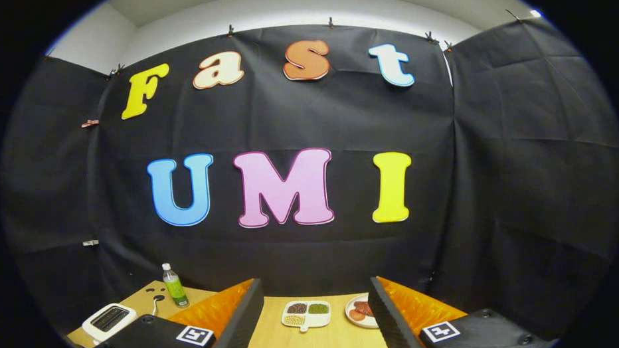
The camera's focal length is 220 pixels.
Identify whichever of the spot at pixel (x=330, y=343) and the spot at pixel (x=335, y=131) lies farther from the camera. the spot at pixel (x=335, y=131)
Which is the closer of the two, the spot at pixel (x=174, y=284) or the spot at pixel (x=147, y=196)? the spot at pixel (x=174, y=284)
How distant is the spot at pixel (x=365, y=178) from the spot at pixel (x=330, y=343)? 64.9 centimeters
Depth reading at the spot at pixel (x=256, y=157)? 78.1 centimeters
